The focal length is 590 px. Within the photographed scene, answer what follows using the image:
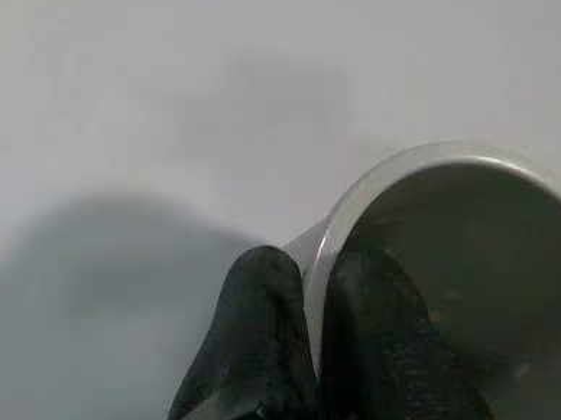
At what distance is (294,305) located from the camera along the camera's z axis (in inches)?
2.91

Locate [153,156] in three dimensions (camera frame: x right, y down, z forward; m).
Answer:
(-0.038, -0.016, 0.177)

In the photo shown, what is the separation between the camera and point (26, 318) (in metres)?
0.148

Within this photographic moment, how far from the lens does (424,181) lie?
10.8 cm

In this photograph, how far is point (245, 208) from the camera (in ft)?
0.610

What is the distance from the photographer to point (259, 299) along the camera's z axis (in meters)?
0.073

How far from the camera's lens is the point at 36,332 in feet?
0.486

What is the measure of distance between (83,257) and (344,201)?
0.089 m

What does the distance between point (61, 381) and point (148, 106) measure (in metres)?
0.084

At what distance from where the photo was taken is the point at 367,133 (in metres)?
0.216

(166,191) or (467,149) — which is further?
(166,191)

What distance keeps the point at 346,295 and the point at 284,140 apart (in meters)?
0.128

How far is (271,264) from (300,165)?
0.384 feet

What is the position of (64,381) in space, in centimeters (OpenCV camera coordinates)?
(-5.5, 4.4, 14.8)

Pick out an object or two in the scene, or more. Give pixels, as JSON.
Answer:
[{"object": "cup", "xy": [512, 370]}]

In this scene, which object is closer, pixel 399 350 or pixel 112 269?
pixel 399 350

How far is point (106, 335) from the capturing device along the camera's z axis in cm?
15.5

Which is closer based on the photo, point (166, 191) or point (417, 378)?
point (417, 378)
